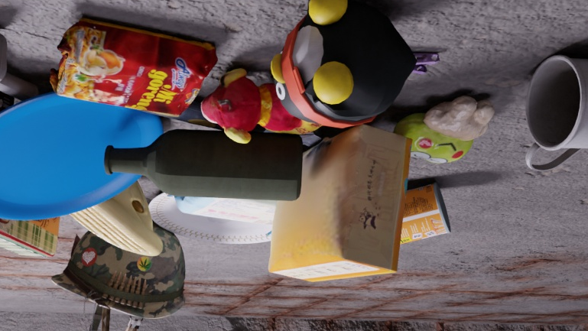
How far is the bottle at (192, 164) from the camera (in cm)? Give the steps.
Edge pixels: (104, 158), (302, 168)
Real size ≈ 21.0 cm
Size in the image = √((302 - 104)² + (168 - 158)²) = 198 px
Focal length ≈ 700 px
Depth = focal length × real size / size in the image = 700 × 21.0 / 198 = 74.2 cm
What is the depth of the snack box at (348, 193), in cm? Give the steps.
Edge pixels: (344, 130), (344, 279)
Real size ≈ 16.6 cm
Size in the image = 279 - 130 = 149 px
Depth = focal length × real size / size in the image = 700 × 16.6 / 149 = 78.0 cm
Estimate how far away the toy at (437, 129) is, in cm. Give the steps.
Edge pixels: (411, 146), (493, 114)
Real size ≈ 9.4 cm
Size in the image = √((493 - 411)² + (146 - 114)²) = 88 px
Depth = focal length × real size / size in the image = 700 × 9.4 / 88 = 74.8 cm
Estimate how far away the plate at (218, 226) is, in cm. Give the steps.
Edge pixels: (148, 206), (268, 241)
Real size ≈ 19.5 cm
Size in the image = √((268 - 148)² + (241 - 206)²) = 125 px
Depth = focal length × real size / size in the image = 700 × 19.5 / 125 = 109.2 cm
